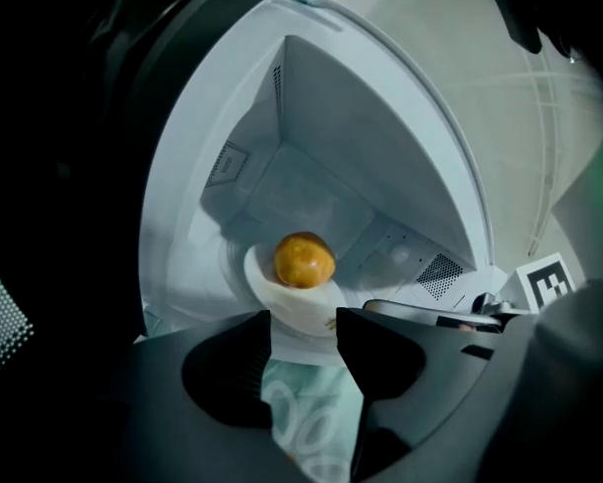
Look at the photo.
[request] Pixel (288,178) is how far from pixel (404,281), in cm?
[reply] Approximately 29.7 centimeters.
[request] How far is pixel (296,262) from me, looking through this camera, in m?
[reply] Roughly 0.150 meters from the viewpoint.
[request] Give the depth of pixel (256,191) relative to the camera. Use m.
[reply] 0.305 meters from the camera.
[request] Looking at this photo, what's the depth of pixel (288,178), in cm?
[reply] It's roughly 30.6 centimeters from the lens.
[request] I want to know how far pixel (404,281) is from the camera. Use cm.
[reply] 21.5 centimeters.
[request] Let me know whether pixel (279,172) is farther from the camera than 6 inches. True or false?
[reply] true
